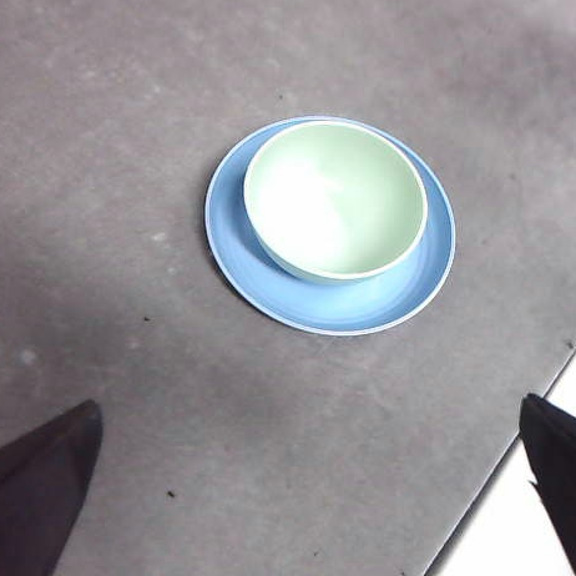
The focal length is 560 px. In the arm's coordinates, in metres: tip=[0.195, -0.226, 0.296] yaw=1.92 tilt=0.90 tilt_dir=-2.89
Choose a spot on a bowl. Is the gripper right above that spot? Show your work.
Bowl: at (333, 195)
Where the gripper would land: (267, 545)
Offset right in the picture ≈ 0.046 m
Offset up in the picture ≈ 0.270 m
Picture right, in the arm's axes = (cos(yaw), sin(yaw)) = (cos(1.92), sin(1.92)) = (-0.342, 0.940)
Picture up, in the arm's axes = (-sin(yaw), cos(yaw)) = (-0.940, -0.342)
Move = offset right × picture right + offset up × picture up = 0.046 × (-0.342, 0.940) + 0.270 × (-0.940, -0.342) = (-0.270, -0.049) m
New position = tip + move = (0.195, -0.226) + (-0.270, -0.049) = (-0.075, -0.275) m
Distance to move = √((-0.270)² + (-0.049)²) = 0.274 m
Lined up (within 0.02 m)? 0.274 ≥ 0.02, so no
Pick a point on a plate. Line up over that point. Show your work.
Plate: at (374, 304)
Where the gripper would land: (267, 545)
Offset right in the picture ≈ 0.076 m
Offset up in the picture ≈ 0.169 m
Picture right, in the arm's axes = (cos(yaw), sin(yaw)) = (cos(1.92), sin(1.92)) = (-0.342, 0.940)
Picture up, in the arm's axes = (-sin(yaw), cos(yaw)) = (-0.940, -0.342)
Move = offset right × picture right + offset up × picture up = 0.076 × (-0.342, 0.940) + 0.169 × (-0.940, -0.342) = (-0.185, 0.014) m
New position = tip + move = (0.195, -0.226) + (-0.185, 0.014) = (0.010, -0.212) m
Distance to move = √((-0.185)² + 0.014²) = 0.186 m
Lined up to begin with (within 0.02 m)? 0.186 ≥ 0.02, so no
